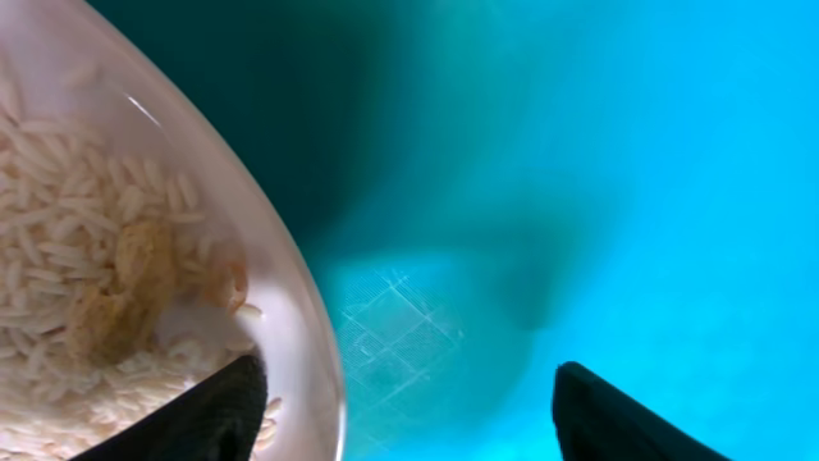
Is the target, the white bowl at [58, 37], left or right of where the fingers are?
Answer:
Left
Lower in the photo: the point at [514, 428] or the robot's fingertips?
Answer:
The point at [514, 428]
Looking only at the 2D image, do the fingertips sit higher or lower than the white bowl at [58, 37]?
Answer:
Lower
